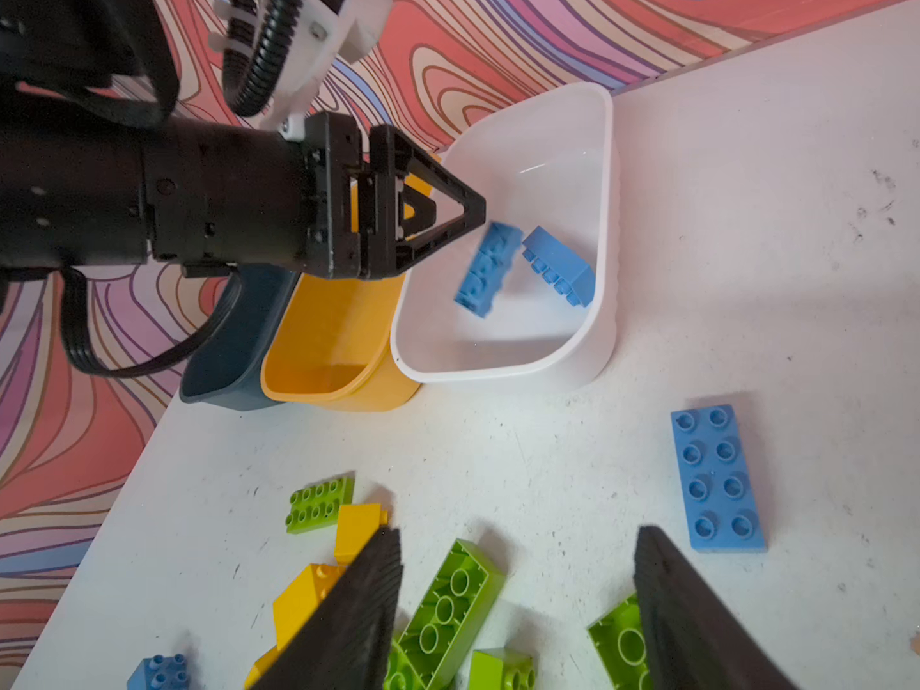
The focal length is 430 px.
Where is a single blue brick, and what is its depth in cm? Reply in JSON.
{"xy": [715, 478], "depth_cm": 21.6}
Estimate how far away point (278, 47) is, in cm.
16.3
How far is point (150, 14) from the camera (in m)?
0.139
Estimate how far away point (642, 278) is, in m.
0.311
